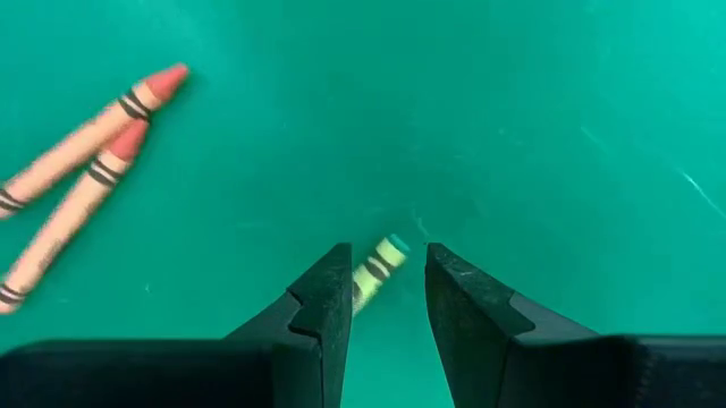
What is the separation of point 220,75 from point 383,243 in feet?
0.261

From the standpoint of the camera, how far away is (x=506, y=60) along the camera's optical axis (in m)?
0.114

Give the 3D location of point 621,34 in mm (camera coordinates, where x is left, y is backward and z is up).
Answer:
(-78, -109, 50)

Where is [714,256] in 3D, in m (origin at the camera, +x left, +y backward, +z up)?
(-0.108, -0.111, -0.017)

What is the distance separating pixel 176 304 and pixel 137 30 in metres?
0.099

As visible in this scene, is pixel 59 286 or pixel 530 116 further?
pixel 59 286

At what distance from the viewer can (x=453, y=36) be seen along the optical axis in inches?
4.53

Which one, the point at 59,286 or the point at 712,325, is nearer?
the point at 712,325

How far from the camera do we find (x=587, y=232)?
0.378ft

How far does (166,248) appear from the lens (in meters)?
0.133

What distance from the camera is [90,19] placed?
12.9 centimetres

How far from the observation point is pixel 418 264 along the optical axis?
123 millimetres

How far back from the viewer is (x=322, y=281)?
0.079m

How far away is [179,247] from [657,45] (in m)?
0.168

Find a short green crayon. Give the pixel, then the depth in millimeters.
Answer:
[380,263], 121 millimeters

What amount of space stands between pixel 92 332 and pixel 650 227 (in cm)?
20.0

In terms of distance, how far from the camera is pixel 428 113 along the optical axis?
11.8 centimetres
